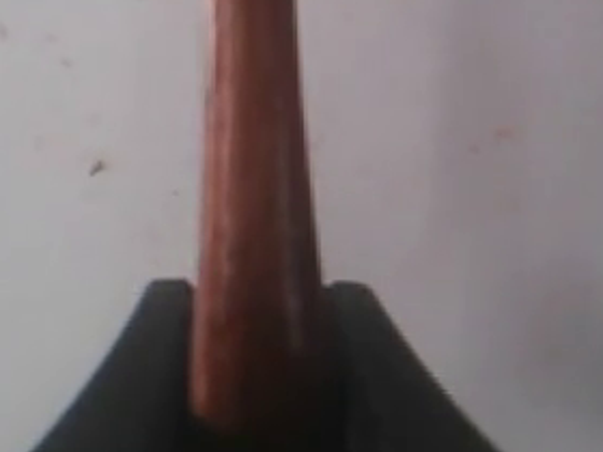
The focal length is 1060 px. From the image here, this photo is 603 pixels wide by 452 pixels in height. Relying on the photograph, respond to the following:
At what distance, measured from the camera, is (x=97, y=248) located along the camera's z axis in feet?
0.511

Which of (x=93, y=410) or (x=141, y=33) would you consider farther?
(x=141, y=33)

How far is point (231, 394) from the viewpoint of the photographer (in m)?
0.098

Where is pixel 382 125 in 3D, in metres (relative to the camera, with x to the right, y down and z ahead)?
(0.011, -0.014, 0.146)

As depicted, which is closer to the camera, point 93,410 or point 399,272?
point 93,410

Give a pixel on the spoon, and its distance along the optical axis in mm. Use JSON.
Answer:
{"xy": [248, 46], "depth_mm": 97}

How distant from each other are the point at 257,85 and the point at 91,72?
0.057 metres

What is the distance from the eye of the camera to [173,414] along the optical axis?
0.095 meters

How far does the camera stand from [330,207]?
149mm

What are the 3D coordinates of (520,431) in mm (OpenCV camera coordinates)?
(31, 29, 156)

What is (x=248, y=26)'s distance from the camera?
3.80 inches

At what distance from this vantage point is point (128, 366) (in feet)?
0.330

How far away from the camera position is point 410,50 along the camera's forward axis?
144 mm

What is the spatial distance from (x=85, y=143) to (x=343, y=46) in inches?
1.56

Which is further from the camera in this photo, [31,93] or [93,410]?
[31,93]

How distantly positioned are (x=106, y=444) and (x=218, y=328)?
0.017 metres

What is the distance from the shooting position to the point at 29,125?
151 millimetres

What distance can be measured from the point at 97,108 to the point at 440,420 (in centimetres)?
7.8
